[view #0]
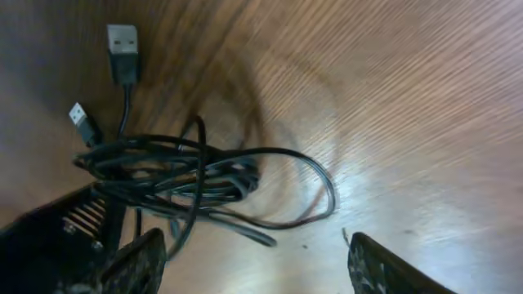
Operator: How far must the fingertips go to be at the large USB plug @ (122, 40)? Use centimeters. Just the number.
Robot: 12.0
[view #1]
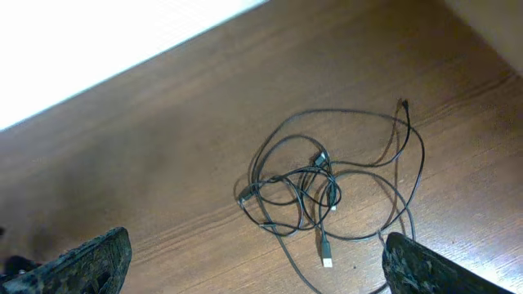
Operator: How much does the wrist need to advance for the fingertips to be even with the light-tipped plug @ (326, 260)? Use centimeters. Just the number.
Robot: 22.6
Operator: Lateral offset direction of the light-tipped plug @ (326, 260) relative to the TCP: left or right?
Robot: right
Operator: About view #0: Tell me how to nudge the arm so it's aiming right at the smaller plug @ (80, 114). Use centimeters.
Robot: left by 12.9, up by 1.3
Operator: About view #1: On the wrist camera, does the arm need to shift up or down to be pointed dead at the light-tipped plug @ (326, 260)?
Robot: down
